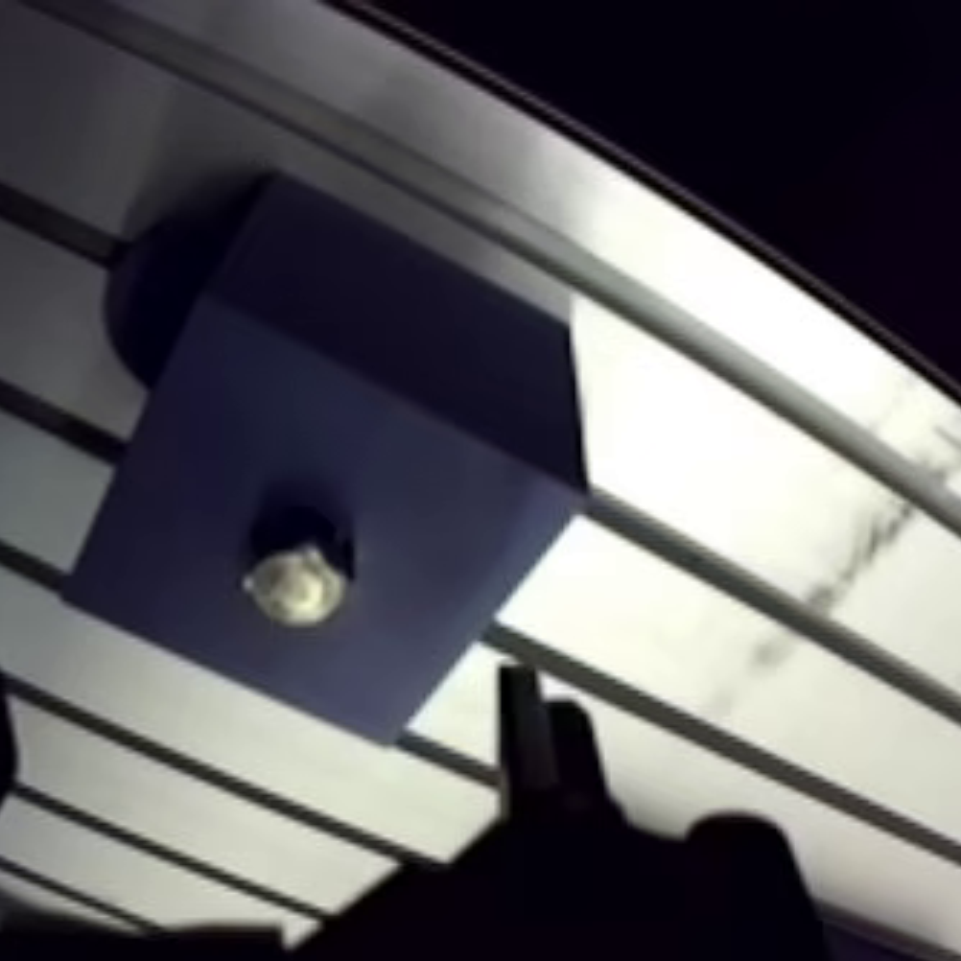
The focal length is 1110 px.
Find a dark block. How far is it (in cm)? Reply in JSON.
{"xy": [363, 389], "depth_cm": 17.8}
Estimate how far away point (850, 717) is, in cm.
31.2
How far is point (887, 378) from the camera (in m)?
0.244
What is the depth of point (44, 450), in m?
0.271
